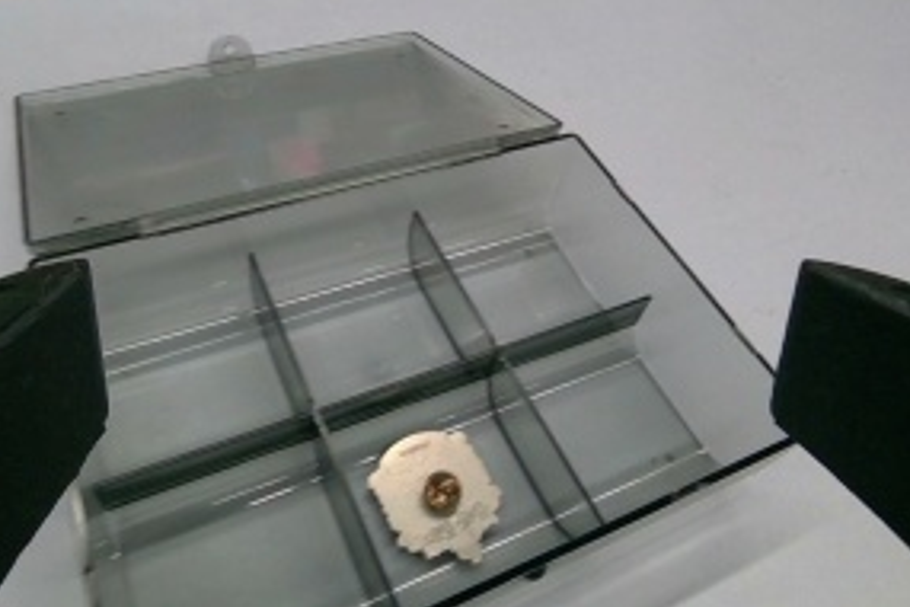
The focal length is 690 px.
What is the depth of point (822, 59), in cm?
37.8
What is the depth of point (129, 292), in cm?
21.4
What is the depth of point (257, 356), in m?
0.23
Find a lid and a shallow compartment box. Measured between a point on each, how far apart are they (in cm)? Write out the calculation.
Lid: pixel (161, 151), depth ≈ 27.1 cm
Shallow compartment box: pixel (384, 269), depth ≈ 25.0 cm
Gap across the image ≈ 9.9 cm
Depth gap = 27.1 - 25.0 = 2.1 cm
Distance = sqrt(gap across the image^2 + depth gap^2) = sqrt(9.9^2 + 2.1^2) = 10.1 cm
